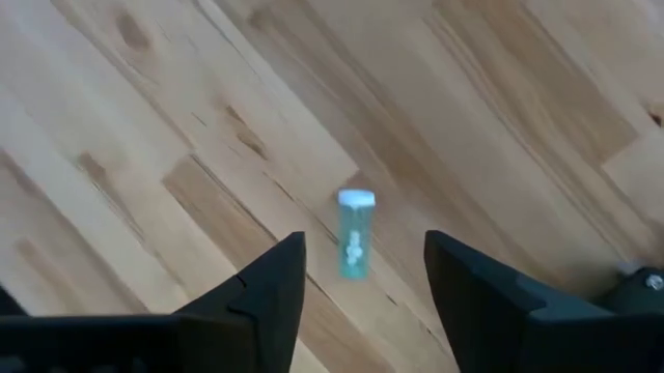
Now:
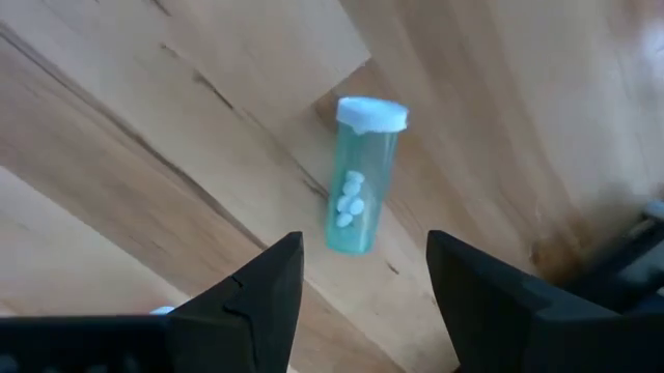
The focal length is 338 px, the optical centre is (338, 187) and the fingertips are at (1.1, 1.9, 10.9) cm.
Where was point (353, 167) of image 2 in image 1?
[352, 228]
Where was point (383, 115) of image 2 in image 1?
[360, 197]
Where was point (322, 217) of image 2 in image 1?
[338, 258]
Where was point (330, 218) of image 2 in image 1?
[342, 258]
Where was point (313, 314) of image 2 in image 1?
[344, 331]
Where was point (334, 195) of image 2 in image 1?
[343, 244]
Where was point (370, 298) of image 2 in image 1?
[378, 320]
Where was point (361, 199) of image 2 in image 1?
[360, 248]
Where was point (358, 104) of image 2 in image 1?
[348, 192]
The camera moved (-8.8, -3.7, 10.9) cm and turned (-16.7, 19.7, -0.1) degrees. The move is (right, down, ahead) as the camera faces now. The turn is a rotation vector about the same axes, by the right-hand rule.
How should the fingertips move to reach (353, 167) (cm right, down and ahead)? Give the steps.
Same point in image 1: (352, 228)
Lens distortion: small
With the camera's turn undone = (352, 228) rotated by (16.7, -19.7, 0.1) degrees = (231, 127)
Shift in x = 231 - 353 = -122 px
Pixels from centre = 231 - 338 = -107 px
Depth = (focal length × move right - pixels from centre × move ahead) / shift = (338 × (-8.8) - (-107) × 10.9) / (-122) = (-2974.4 - (-1166.3)) / (-122) = -1808.1 / (-122) = 14.8 cm
Right of the camera = (x - centre x) × depth / focal length = (353 - 338) × 14.8 / 338 = 0.7 cm
Down from the camera = (y - centre y) × depth / focal length = (167 - 187) × 14.8 / 338 = -0.9 cm
From the fingertips = (right, down, depth) - fingertips = (0.7, -0.9, 14.8) - (1.1, 1.9, 10.9) = (-0.4, -2.8, 3.9) cm
Between the fingers? no
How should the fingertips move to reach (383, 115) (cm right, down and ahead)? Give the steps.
Same point in image 1: (360, 197)
Lens distortion: small
With the camera's turn undone = (360, 197) rotated by (16.7, -19.7, 0.1) degrees = (239, 94)
Shift in x = 239 - 383 = -144 px
Pixels from centre = 239 - 338 = -99 px
Depth = (focal length × move right - pixels from centre × move ahead) / shift = (338 × (-8.8) - (-99) × 10.9) / (-144) = (-2974.4 - (-1079.1)) / (-144) = -1895.3 / (-144) = 13.2 cm
Right of the camera = (x - centre x) × depth / focal length = (383 - 338) × 13.2 / 338 = 1.8 cm
Down from the camera = (y - centre y) × depth / focal length = (115 - 187) × 13.2 / 338 = -2.8 cm
From the fingertips = (right, down, depth) - fingertips = (1.8, -2.8, 13.2) - (1.1, 1.9, 10.9) = (0.7, -4.7, 2.3) cm
Between the fingers? no
